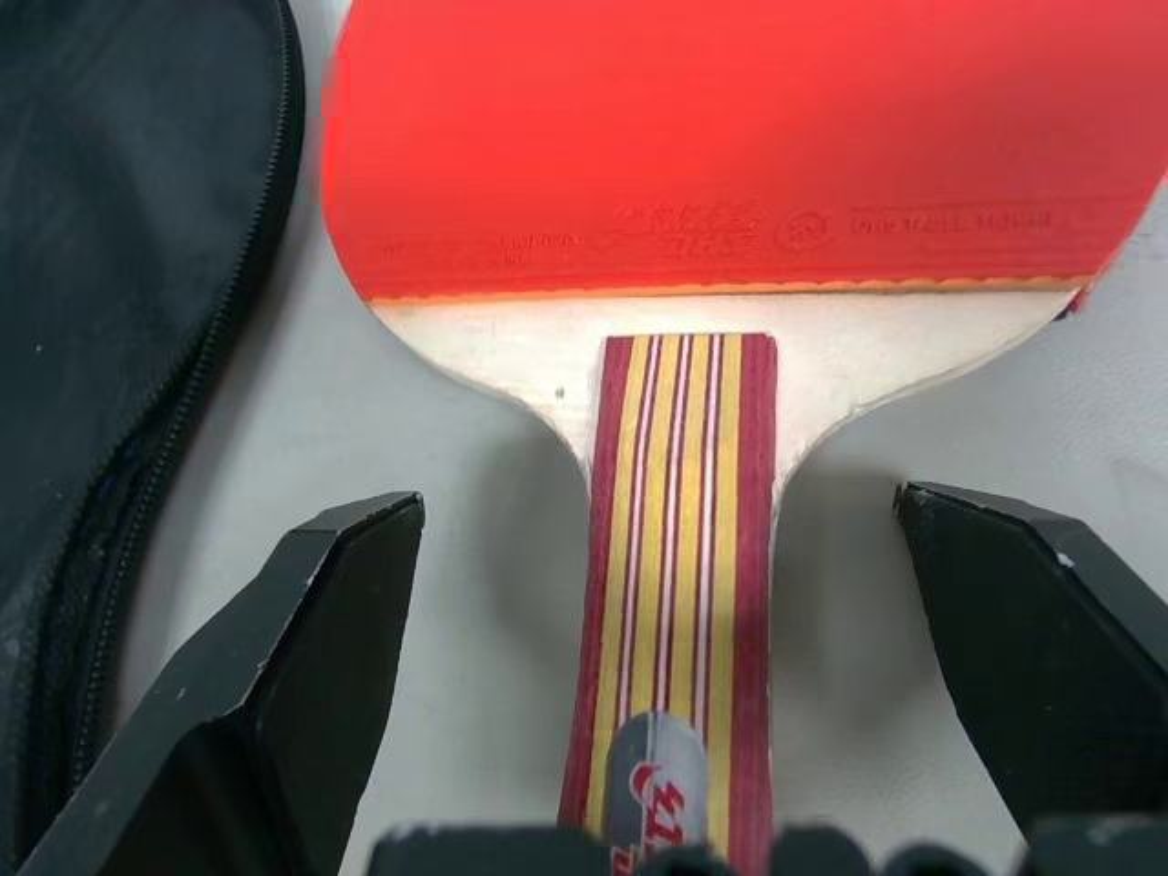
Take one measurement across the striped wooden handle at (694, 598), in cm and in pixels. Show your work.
Actual size ~ 2.3 cm
Edges: (588, 588), (767, 605)
Size in the image = sqrt((767 - 588)**2 + (605 - 588)**2) = 180 px
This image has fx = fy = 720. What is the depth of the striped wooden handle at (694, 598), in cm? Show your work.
Depth = focal length * actual size / size in the image = 720 * 2.3 / 180 = 9.2 cm
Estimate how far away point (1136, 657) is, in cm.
6.1
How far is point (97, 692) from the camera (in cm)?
11.7
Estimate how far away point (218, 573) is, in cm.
12.3
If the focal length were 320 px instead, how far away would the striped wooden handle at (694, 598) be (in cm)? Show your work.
Depth = focal length * actual size / size in the image = 320 * 2.3 / 180 = 4.1 cm
